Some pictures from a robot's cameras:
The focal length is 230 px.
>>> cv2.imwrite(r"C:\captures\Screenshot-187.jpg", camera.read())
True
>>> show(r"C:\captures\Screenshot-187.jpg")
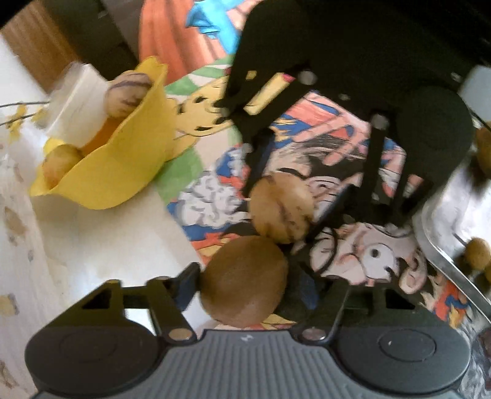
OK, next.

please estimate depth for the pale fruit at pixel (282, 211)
5.6 inches.
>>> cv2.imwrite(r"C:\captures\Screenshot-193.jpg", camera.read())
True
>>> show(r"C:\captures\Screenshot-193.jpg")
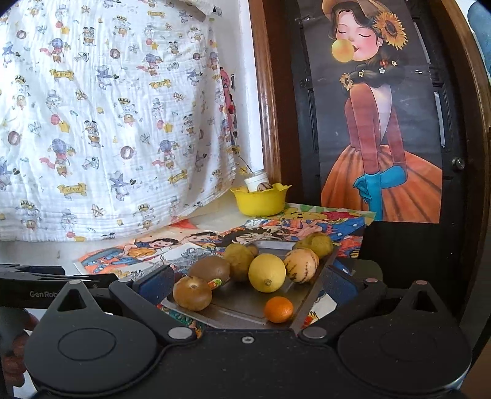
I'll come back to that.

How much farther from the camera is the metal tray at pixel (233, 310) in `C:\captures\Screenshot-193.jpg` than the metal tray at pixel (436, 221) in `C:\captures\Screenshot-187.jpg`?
5.5 inches.
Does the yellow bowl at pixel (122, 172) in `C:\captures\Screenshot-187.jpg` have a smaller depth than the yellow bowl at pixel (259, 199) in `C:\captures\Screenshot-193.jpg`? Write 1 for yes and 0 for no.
1
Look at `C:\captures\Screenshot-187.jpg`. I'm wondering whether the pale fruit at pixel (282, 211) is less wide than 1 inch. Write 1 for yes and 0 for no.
0
